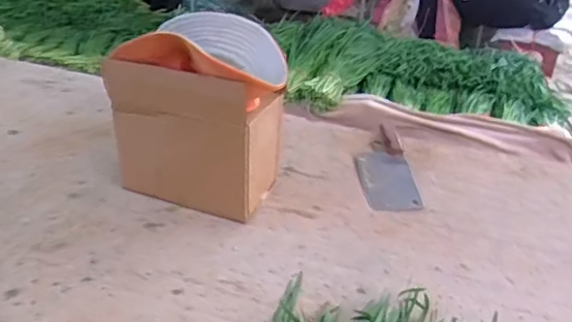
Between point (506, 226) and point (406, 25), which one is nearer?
point (506, 226)

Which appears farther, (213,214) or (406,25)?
(406,25)

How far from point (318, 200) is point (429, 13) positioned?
159.3cm

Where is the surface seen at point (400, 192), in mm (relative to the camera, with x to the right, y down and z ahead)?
(181, 50, 927)

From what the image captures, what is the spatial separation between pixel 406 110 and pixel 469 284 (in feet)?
2.91

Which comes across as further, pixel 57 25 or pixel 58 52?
pixel 57 25

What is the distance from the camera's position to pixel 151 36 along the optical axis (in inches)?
30.80

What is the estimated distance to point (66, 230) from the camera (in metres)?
0.82

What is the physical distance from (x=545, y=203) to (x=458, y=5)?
4.845 feet

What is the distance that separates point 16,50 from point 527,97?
1660 mm

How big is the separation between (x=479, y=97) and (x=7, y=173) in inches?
49.56

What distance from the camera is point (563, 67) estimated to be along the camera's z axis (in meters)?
2.43

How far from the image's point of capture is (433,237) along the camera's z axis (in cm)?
83.3

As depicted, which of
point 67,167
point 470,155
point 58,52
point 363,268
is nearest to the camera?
point 363,268

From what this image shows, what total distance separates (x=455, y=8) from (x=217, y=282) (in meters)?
1.81

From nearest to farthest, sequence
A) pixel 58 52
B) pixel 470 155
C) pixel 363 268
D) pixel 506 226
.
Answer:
pixel 363 268 < pixel 506 226 < pixel 470 155 < pixel 58 52

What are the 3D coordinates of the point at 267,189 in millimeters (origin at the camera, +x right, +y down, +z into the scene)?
(-29, 45, 934)

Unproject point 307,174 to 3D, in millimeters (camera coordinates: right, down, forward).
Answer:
(36, 23, 983)

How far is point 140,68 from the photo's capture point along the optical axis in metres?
0.80

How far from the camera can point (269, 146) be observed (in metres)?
0.89

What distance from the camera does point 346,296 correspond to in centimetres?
73.0

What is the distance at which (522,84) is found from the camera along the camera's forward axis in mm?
1699

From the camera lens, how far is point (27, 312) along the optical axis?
69.0 cm
